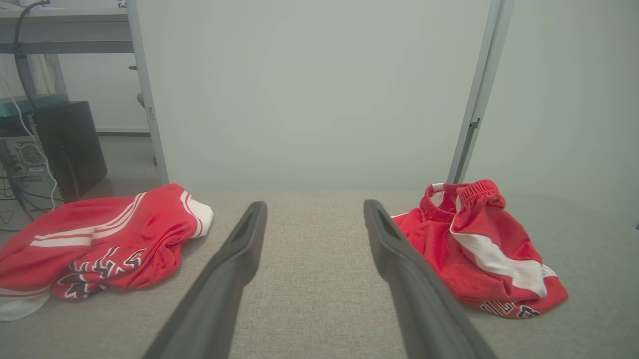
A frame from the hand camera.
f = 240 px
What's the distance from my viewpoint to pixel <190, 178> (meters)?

0.770

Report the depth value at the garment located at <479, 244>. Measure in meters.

0.233

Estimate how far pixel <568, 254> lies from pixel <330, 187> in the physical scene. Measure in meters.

0.589

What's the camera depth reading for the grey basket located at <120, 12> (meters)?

Grey basket not found.

